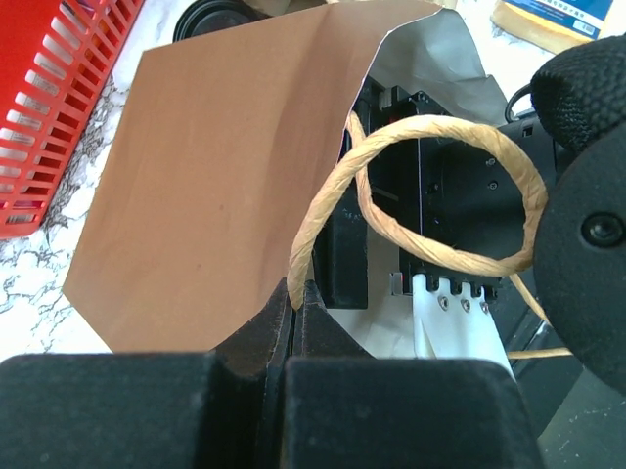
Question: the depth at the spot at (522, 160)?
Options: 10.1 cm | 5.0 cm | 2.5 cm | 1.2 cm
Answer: 10.1 cm

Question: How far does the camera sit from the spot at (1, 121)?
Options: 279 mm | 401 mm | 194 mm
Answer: 279 mm

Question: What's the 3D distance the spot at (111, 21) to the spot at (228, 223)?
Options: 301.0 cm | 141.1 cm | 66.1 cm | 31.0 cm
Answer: 31.0 cm

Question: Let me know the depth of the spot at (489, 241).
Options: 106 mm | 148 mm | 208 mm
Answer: 148 mm

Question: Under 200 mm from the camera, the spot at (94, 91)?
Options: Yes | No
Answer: No

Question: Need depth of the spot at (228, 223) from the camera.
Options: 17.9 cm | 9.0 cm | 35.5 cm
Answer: 17.9 cm

